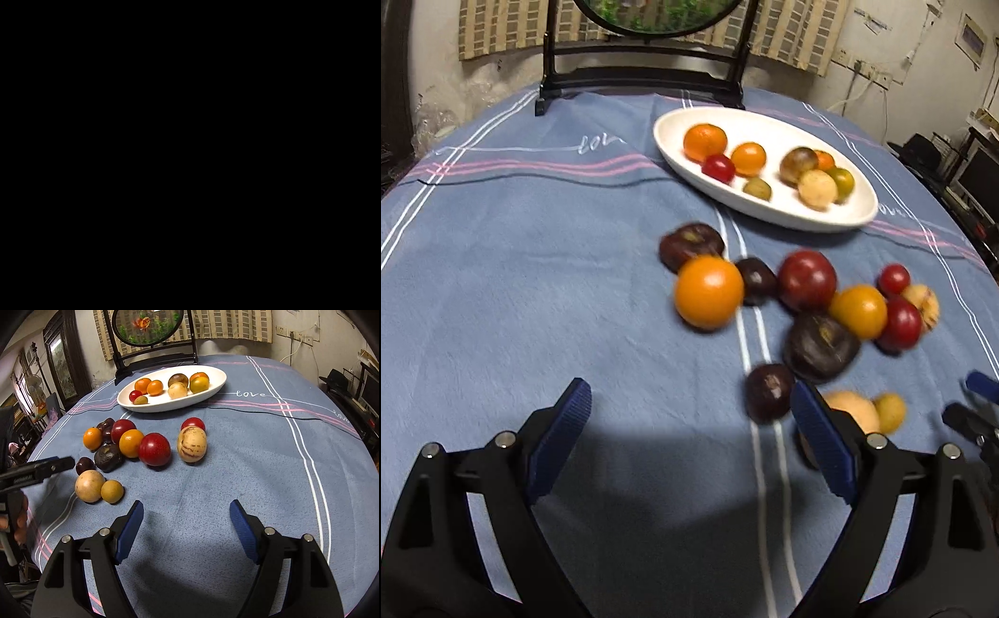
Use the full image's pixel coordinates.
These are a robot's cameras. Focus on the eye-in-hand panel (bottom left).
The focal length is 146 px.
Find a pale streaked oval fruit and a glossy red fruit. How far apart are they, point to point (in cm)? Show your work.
Pale streaked oval fruit: pixel (192, 444), depth ≈ 14.8 cm
Glossy red fruit: pixel (154, 449), depth ≈ 15.0 cm
Difference in the image plane ≈ 3.9 cm
Depth difference = 15.0 − 14.8 = 0.2 cm
Total distance = √(difference in the image plane² + depth difference²) = √(3.9² + 0.2²) = 3.9 cm
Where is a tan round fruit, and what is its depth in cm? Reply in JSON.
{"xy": [90, 485], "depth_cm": 13.9}
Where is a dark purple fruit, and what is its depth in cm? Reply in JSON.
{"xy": [107, 457], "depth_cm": 17.1}
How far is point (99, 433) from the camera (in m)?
0.21
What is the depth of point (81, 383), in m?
1.08
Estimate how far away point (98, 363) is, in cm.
106.4
